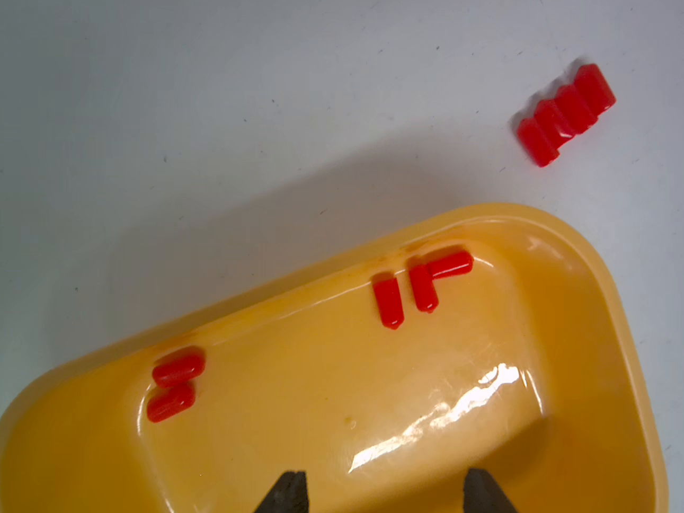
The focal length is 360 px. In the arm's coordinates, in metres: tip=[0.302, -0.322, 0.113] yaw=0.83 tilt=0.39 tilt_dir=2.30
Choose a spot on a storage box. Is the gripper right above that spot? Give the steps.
Storage box: at (272, 439)
Where the gripper would land: (381, 369)
Gap right in the picture ≈ -0.060 m
Gap up in the picture ≈ -0.037 m
Picture right, in the arm's axes = (cos(yaw), sin(yaw)) = (cos(0.83), sin(0.83)) = (0.675, 0.738)
Picture up, in the arm's axes = (-sin(yaw), cos(yaw)) = (-0.738, 0.675)
Move = gap right × picture right + gap up × picture up = -0.060 × (0.675, 0.738) + (-0.037) × (-0.738, 0.675) = (-0.013, -0.069) m
Target = tip + move = (0.302, -0.322) + (-0.013, -0.069) = (0.289, -0.391) m
Length of the move = √((-0.013)² + (-0.069)²) = 0.070 m
Lined up (within 0.02 m)? 0.070 ≥ 0.02, so no
